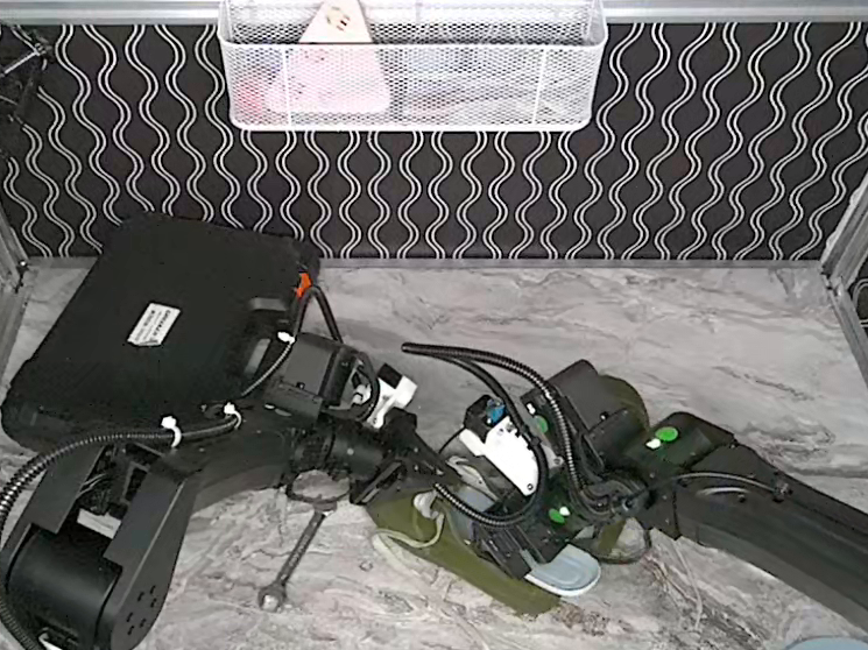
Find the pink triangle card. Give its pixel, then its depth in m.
(334, 65), 0.881 m
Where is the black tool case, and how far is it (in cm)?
(152, 341), 104.9 cm
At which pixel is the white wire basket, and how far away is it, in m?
(440, 56), 1.302 m
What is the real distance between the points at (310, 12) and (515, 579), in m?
0.611
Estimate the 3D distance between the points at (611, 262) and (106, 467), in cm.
88.4
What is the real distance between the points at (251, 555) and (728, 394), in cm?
62.4
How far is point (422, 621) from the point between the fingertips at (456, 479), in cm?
15.2
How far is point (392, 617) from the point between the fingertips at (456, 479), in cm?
16.0
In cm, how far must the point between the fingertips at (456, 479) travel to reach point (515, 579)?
16.7
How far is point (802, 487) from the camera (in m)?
0.562
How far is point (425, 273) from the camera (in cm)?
122.6
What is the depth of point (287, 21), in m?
0.942
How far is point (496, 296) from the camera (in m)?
1.201
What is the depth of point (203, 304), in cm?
108.7
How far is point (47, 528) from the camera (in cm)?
54.3
